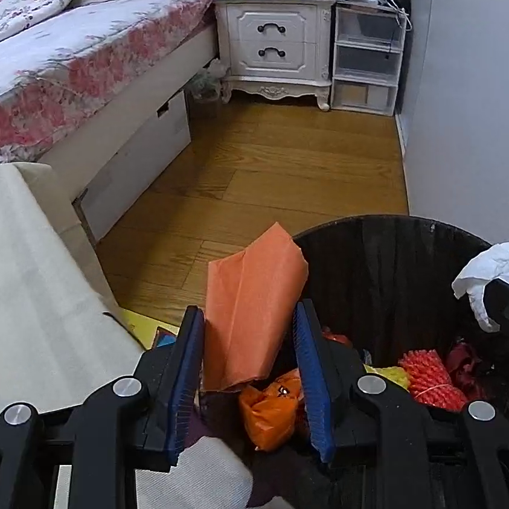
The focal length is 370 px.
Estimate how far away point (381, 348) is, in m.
0.309
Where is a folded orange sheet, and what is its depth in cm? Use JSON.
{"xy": [253, 302], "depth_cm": 11.8}
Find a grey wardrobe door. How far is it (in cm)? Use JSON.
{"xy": [503, 30], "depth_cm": 43.3}
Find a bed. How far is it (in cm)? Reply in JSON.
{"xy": [2, 90], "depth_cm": 58.8}
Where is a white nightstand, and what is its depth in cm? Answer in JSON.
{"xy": [274, 42], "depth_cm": 150.9}
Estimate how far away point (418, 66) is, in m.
1.204
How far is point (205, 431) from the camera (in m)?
0.129
